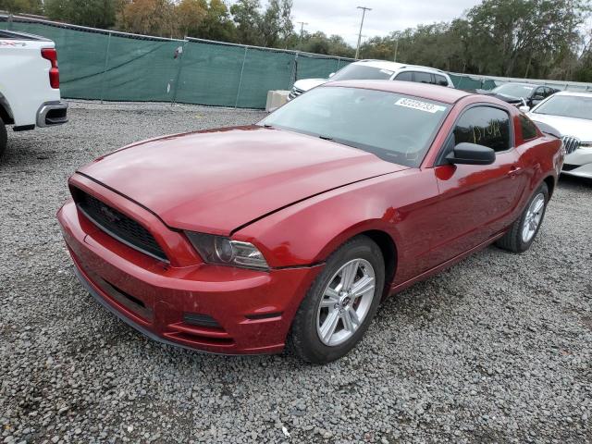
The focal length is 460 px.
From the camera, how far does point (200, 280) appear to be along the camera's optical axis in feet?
6.82

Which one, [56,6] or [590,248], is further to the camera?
[56,6]

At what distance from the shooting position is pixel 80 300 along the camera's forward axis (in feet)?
9.85

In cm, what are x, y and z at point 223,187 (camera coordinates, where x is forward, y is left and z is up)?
(236, 37, 18)

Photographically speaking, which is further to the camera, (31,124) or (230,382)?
(31,124)

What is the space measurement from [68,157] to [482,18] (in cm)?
6520

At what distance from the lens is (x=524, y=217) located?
4.57 m

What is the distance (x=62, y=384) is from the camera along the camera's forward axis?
2.29 metres

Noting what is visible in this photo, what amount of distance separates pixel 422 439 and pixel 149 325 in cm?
143

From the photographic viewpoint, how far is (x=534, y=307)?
12.1 ft

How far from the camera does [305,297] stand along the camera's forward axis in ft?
7.53

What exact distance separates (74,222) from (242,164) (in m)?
1.03

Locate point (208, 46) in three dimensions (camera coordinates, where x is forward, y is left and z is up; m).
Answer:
(12.33, 2.33, 4.68)

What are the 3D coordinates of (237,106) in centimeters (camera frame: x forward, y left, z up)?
(1341, 171, 334)

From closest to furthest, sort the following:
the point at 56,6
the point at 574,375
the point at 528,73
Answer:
the point at 574,375 → the point at 528,73 → the point at 56,6

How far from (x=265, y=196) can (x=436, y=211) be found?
1270 millimetres

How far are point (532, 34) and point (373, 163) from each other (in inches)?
2524

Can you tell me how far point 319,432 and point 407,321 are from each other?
4.15ft

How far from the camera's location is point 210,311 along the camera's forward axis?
2.09 metres

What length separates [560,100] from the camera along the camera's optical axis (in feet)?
31.7

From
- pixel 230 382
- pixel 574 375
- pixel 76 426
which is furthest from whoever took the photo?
pixel 574 375

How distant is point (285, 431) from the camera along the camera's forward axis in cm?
218
